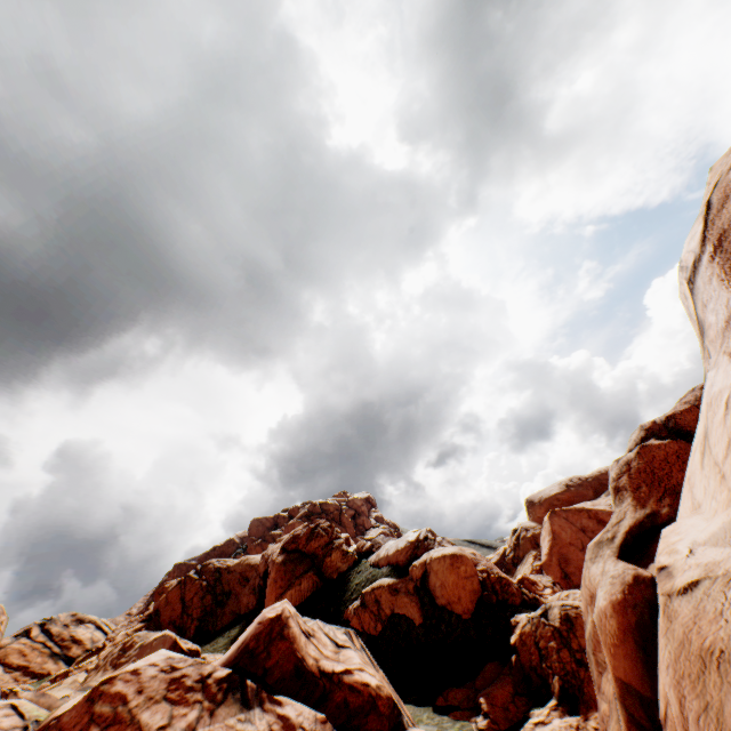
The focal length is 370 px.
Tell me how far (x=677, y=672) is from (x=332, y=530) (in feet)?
165

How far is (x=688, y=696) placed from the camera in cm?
475

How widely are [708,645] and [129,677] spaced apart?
14.0 m

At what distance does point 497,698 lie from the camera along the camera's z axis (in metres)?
22.4

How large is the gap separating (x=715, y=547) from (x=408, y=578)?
3492 centimetres

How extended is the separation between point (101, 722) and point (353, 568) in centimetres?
3902

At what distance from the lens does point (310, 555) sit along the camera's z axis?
49.8 metres

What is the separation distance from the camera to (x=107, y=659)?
37.3 metres

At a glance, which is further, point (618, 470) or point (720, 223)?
point (618, 470)

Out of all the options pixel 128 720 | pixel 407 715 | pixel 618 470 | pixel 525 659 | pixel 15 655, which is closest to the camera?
pixel 128 720

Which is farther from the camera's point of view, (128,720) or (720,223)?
(128,720)

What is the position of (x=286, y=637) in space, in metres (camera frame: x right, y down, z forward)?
(-3.06, 10.50, 14.09)

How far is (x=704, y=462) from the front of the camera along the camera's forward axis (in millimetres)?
7176

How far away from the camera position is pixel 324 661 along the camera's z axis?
14289 mm

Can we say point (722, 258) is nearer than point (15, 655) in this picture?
Yes

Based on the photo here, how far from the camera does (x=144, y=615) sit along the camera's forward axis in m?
61.0

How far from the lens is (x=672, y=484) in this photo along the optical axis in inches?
513

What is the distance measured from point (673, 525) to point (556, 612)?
2401 centimetres

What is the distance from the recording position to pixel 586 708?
20.4 m

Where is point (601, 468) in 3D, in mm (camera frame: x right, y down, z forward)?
(46463, 20362, 72000)

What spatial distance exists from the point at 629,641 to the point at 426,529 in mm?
35102

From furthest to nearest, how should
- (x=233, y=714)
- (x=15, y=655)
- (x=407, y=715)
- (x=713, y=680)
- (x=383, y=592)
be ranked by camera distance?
(x=15, y=655) > (x=383, y=592) > (x=407, y=715) > (x=233, y=714) > (x=713, y=680)

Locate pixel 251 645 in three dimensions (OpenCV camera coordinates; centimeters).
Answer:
(-424, 1046, 1364)
